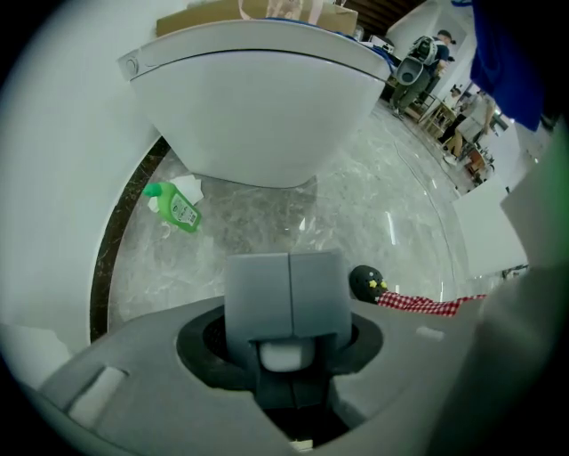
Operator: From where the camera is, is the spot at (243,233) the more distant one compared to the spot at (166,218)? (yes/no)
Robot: Yes
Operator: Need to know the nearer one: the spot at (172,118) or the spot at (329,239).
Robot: spot at (172,118)
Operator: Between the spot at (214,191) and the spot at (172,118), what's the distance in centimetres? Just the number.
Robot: 29.7
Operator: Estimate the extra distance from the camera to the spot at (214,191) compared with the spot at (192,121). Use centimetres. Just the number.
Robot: 23.7
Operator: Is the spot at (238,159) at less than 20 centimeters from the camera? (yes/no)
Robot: No
